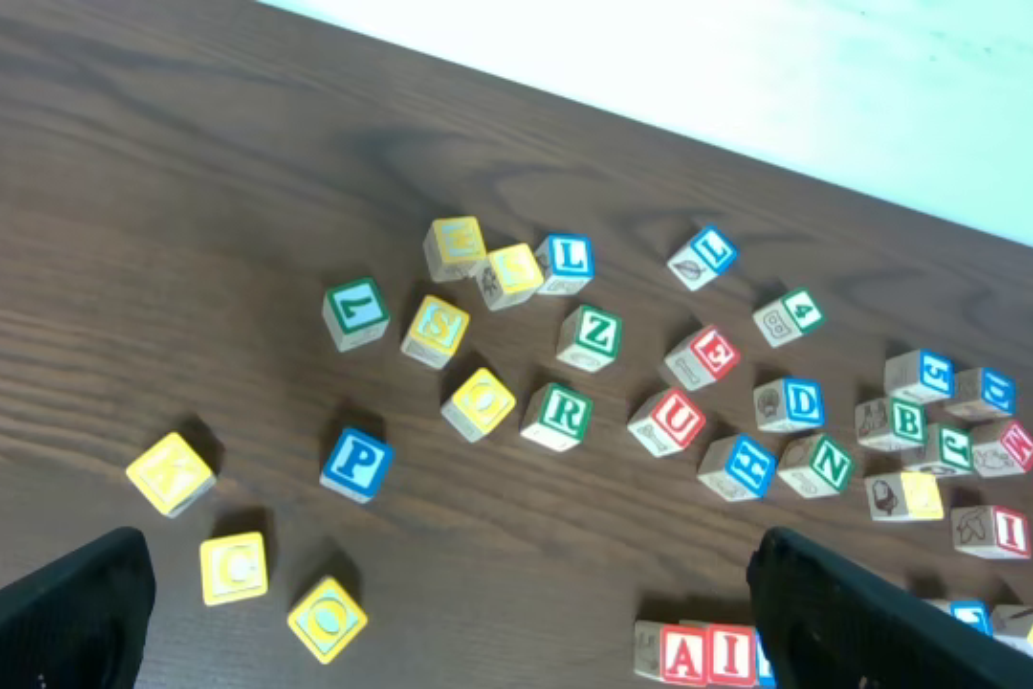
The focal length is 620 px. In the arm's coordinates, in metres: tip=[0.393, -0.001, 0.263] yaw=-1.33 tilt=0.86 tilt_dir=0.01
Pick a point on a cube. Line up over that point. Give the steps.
Cube: at (329, 619)
Spot straight below the gripper: (311, 579)
Error right in the image ≈ 0.009 m
Error up in the image ≈ -0.019 m
Image right, in the arm's axes = (cos(yaw), sin(yaw)) = (cos(-1.33), sin(-1.33)) = (0.238, -0.971)
Image up, in the arm's axes = (-sin(yaw), cos(yaw)) = (0.971, 0.238)
Move = error right × image right + error up × image up = 0.009 × (0.238, -0.971) + (-0.019) × (0.971, 0.238) = (-0.016, -0.013) m
Goal = tip + move = (0.393, -0.001) + (-0.016, -0.013) = (0.377, -0.014) m
Length of the move = √((-0.016)² + (-0.013)²) = 0.021 m
Already lined up (within 0.02 m)? 0.021 ≥ 0.02, so no
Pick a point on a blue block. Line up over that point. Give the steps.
Blue block: at (358, 462)
Spot straight below the gripper: (311, 579)
Error right in the image ≈ 0.018 m
Error up in the image ≈ 0.060 m
Image right, in the arm's axes = (cos(yaw), sin(yaw)) = (cos(-1.33), sin(-1.33)) = (0.238, -0.971)
Image up, in the arm's axes = (-sin(yaw), cos(yaw)) = (0.971, 0.238)
Move = error right × image right + error up × image up = 0.018 × (0.238, -0.971) + 0.060 × (0.971, 0.238) = (0.063, -0.003) m
Goal = tip + move = (0.393, -0.001) + (0.063, -0.003) = (0.456, -0.004) m
Length of the move = √(0.063² + (-0.003)²) = 0.063 m
Already lined up (within 0.02 m)? 0.063 ≥ 0.02, so no
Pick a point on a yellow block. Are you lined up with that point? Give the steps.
Yellow block: at (232, 555)
Spot straight below the gripper: (311, 579)
Error right in the image ≈ -0.041 m
Error up in the image ≈ 0.010 m
Image right, in the arm's axes = (cos(yaw), sin(yaw)) = (cos(-1.33), sin(-1.33)) = (0.238, -0.971)
Image up, in the arm's axes = (-sin(yaw), cos(yaw)) = (0.971, 0.238)
Move = error right × image right + error up × image up = -0.041 × (0.238, -0.971) + 0.010 × (0.971, 0.238) = (0.000, 0.042) m
Goal = tip + move = (0.393, -0.001) + (0.000, 0.042) = (0.393, 0.041) m
Length of the move = √(0.000² + 0.042²) = 0.042 m
Lined up (within 0.02 m)? 0.042 ≥ 0.02, so no
